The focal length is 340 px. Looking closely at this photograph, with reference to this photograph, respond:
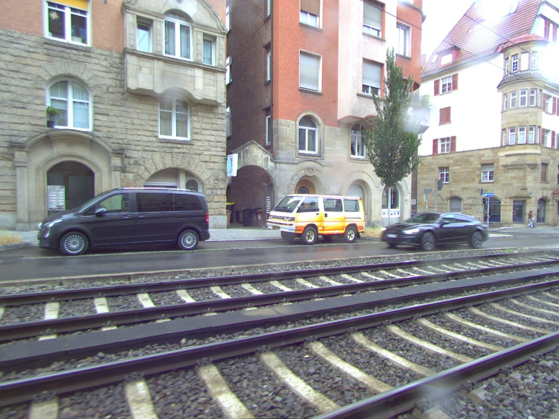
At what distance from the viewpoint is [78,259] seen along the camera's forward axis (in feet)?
30.7

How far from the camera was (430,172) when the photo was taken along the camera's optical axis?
133 ft

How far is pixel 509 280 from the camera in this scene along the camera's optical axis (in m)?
7.80

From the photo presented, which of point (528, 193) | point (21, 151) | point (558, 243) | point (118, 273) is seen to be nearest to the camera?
point (118, 273)

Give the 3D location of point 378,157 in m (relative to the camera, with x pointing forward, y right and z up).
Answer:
(16.99, 4.82, 2.44)

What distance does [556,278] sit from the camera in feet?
26.1

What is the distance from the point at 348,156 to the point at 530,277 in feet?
44.7

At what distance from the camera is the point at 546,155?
35.0 m

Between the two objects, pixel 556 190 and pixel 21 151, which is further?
pixel 556 190

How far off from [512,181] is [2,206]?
38.6 m

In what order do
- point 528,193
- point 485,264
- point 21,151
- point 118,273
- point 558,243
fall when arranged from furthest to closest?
point 528,193 → point 558,243 → point 21,151 → point 485,264 → point 118,273

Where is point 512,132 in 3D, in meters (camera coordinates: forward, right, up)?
(32.85, 21.83, 6.99)

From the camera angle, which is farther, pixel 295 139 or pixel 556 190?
pixel 556 190

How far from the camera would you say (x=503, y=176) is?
34.1 meters

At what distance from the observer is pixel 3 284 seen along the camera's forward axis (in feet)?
39.6

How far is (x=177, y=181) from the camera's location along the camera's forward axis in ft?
51.9

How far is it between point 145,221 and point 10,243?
3792mm

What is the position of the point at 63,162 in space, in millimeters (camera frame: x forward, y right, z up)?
(13572, -8654, 1790)

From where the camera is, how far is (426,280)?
7568 millimetres

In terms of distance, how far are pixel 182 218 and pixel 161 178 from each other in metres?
5.45

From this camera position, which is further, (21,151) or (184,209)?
(21,151)

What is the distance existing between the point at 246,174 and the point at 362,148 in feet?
24.7

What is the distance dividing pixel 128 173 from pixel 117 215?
16.8 feet
